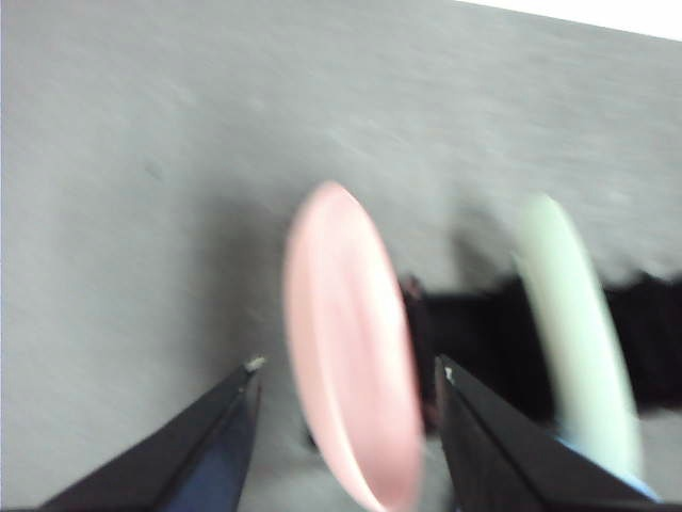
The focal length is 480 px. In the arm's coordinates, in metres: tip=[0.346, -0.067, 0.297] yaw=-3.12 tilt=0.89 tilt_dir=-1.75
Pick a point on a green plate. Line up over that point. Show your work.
Green plate: at (570, 321)
Spot straight below the gripper: (264, 476)
Error right in the picture ~ 0.147 m
Error up in the picture ~ 0.064 m
Picture right, in the arm's axes = (cos(yaw), sin(yaw)) = (cos(-3.12), sin(-3.12)) = (-1.000, -0.022)
Picture up, in the arm's axes = (-sin(yaw), cos(yaw)) = (0.022, -1.000)
Move = error right * picture right + error up * picture up = 0.147 * (-1.000, -0.022) + 0.064 * (0.022, -1.000) = (-0.146, -0.067) m
Target = tip + move = (0.346, -0.067) + (-0.146, -0.067) = (0.200, -0.134) m
Length of the move = sqrt((-0.146)**2 + (-0.067)**2) = 0.161 m
Already lined up (within 0.02 m)? 0.161 >= 0.02, so no
